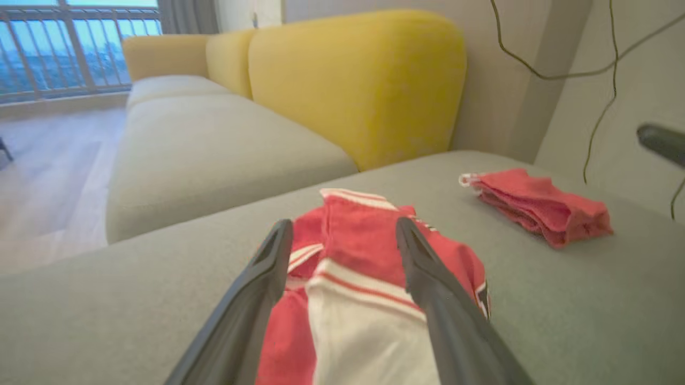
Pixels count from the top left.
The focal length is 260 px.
Query: Give an estimate of the distance between the spot at (483, 248) and the yellow backrest seen at (358, 81).
Result: I get 54.7 centimetres.
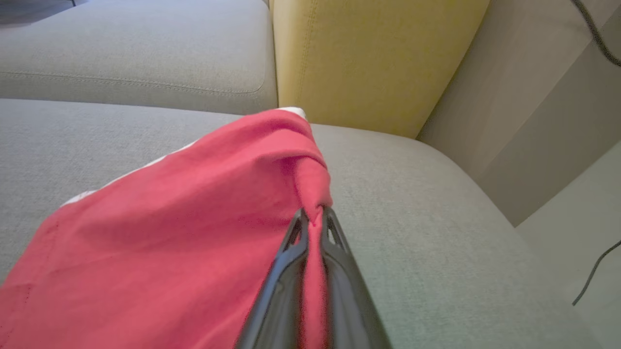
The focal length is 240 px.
Query: Give an estimate of the distance between the spot at (554, 108) and the spot at (78, 156).
Result: I get 58.6 centimetres.
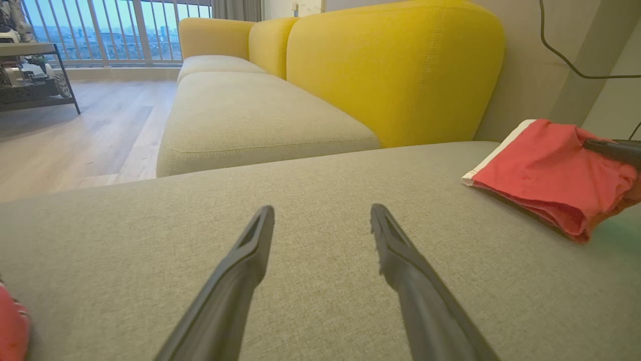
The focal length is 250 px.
Query: Give an estimate of the distance between the yellow backrest seen at (395, 70) and the wooden floor seen at (75, 130).
Result: I get 189.8 centimetres.
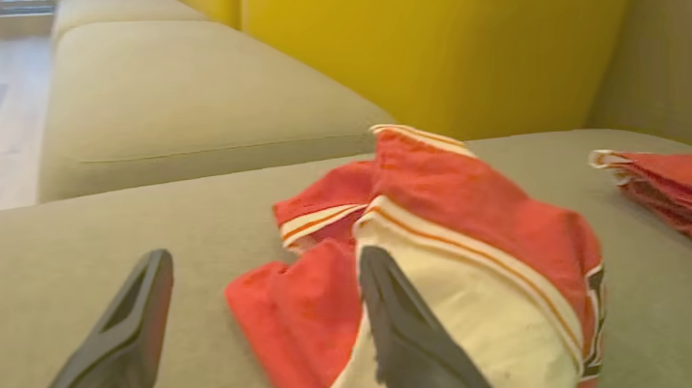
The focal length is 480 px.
Query: Give an estimate of the distance between the spot at (111, 141) and the spot at (645, 165).
Result: I get 59.2 centimetres.
